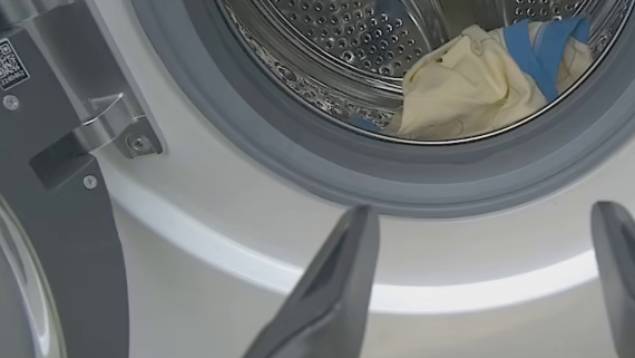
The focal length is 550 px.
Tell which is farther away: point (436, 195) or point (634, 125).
point (436, 195)
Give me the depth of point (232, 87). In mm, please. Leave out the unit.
358
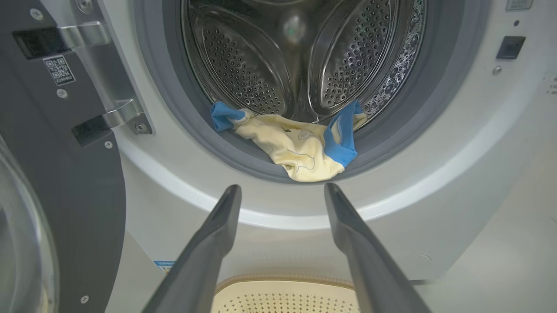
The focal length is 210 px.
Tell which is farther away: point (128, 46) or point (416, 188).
point (416, 188)
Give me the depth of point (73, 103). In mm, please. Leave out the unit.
170
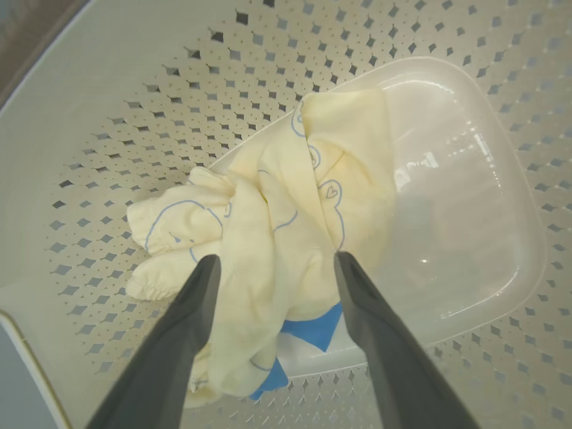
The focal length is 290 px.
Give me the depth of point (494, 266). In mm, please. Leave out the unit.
196
